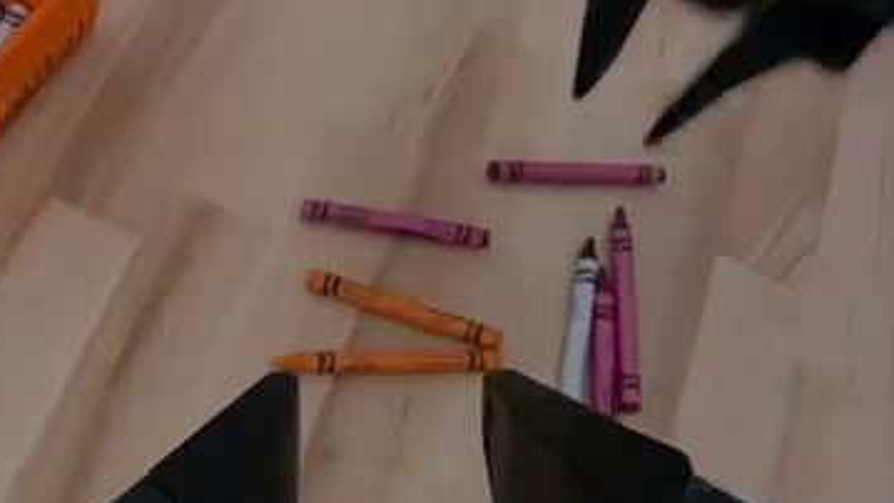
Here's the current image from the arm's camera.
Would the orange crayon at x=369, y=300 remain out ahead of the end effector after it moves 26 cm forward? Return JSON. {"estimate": false}
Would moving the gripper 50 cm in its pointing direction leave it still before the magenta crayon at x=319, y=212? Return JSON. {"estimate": false}
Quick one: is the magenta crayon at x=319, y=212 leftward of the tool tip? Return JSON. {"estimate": true}
